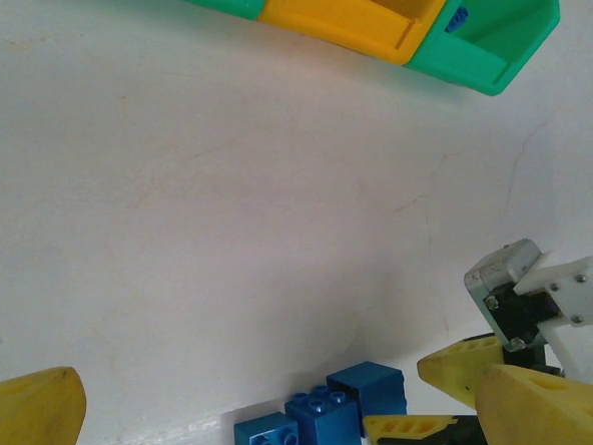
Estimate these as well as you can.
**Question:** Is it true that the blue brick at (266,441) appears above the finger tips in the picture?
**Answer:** no

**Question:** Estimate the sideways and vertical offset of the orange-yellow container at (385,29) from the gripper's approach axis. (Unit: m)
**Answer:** 0.070 m right / 0.085 m up

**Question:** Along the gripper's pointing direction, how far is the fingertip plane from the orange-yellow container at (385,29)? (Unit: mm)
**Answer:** about 220 mm

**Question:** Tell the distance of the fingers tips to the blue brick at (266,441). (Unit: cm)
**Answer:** about 13.8 cm

